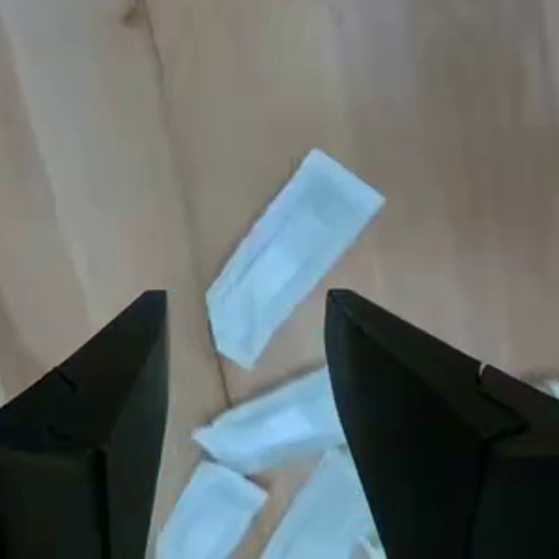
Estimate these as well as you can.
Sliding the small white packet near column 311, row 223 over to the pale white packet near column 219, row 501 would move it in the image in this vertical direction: down.
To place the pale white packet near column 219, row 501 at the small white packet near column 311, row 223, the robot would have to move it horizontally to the right in the image.
